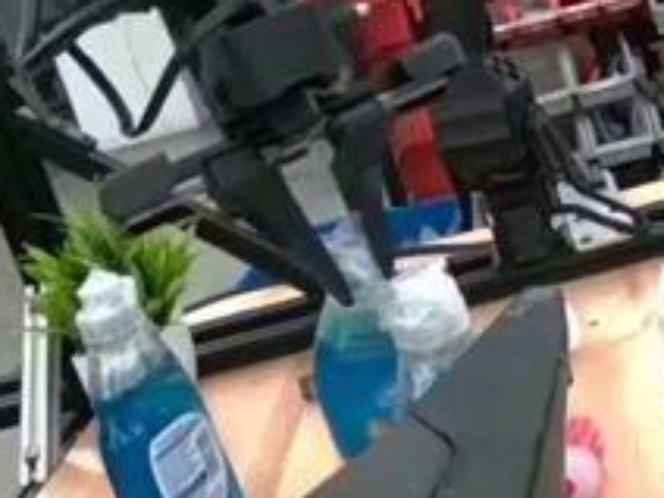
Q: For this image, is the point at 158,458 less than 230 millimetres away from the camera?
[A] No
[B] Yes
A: A
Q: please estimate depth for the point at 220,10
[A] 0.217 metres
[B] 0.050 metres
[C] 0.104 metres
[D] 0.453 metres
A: D
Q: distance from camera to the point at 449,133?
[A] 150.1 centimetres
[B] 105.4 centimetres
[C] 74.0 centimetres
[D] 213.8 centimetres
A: C
